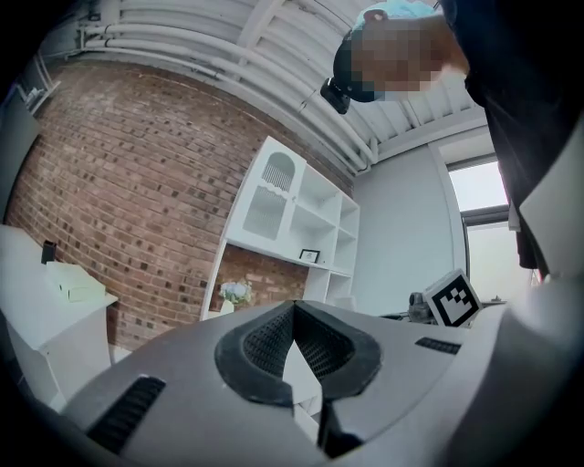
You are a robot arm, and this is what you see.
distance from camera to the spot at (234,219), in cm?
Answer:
57.8 cm
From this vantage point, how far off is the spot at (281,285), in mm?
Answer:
1018 mm
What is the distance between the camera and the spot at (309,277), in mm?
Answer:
1038 mm
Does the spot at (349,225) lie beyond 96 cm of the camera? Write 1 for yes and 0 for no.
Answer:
1
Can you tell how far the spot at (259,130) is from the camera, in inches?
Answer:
40.5 in
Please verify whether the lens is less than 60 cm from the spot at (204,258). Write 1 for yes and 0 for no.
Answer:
0
